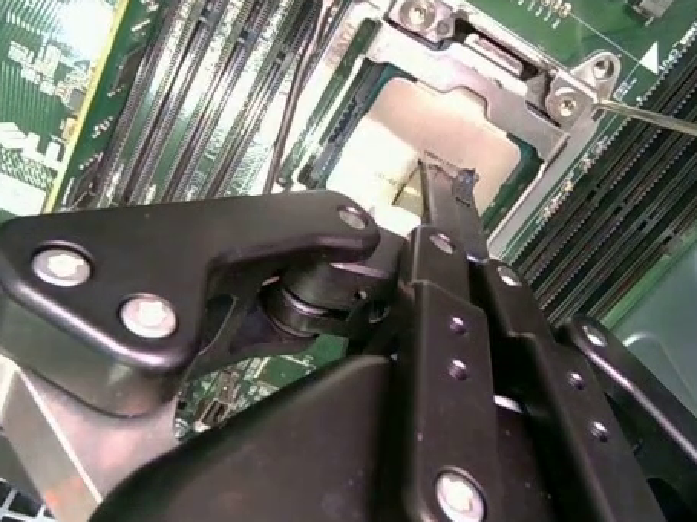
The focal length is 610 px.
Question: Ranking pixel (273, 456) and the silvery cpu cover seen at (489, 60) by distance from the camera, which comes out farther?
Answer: silvery cpu cover seen at (489, 60)

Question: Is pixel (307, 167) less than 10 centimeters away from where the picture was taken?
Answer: No

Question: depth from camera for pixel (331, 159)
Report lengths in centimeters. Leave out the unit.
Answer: 16.5

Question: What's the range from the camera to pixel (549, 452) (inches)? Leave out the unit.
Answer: 3.2

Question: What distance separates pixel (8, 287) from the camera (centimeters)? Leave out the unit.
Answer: 6.7

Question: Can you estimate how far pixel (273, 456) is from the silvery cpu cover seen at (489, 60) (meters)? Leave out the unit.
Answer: 0.118

